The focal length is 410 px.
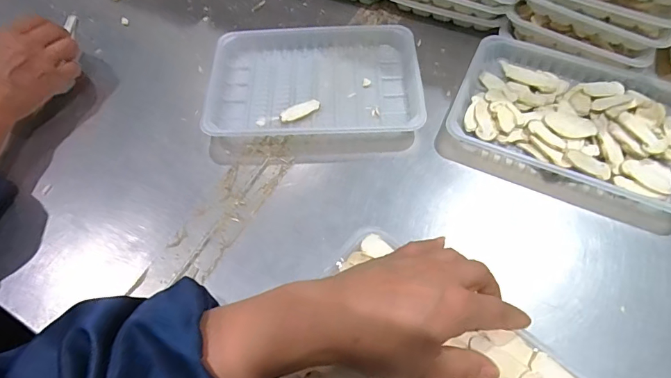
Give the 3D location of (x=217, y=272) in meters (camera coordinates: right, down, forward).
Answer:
(-0.107, 0.075, 0.374)

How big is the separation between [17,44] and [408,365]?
1.570 feet

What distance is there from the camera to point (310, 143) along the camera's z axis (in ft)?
1.452

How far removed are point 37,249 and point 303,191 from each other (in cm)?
25.6

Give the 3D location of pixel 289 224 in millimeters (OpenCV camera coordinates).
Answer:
(-44, 34, 396)

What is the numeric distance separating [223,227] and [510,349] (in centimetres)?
26.8

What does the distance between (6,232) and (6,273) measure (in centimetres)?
4.4

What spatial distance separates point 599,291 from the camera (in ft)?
1.161

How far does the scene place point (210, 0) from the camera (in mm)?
574

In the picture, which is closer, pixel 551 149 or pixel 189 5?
pixel 551 149

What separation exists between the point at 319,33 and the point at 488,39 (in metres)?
0.200

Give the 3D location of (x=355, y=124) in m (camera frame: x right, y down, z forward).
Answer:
(0.022, -0.071, 0.452)

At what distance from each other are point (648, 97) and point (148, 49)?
0.590 meters

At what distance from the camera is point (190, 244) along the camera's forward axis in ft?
1.280

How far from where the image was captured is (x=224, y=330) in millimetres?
232

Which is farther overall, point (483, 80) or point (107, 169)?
point (483, 80)

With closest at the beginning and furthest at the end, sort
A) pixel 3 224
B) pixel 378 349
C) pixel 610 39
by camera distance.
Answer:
pixel 378 349 → pixel 3 224 → pixel 610 39

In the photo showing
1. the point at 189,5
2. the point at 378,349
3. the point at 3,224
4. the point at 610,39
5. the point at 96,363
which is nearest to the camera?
the point at 96,363

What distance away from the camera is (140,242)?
1.276 ft

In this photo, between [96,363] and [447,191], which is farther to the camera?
[447,191]

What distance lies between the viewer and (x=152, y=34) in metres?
0.544

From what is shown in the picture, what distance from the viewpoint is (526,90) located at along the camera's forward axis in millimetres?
454

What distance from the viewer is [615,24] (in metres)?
0.440
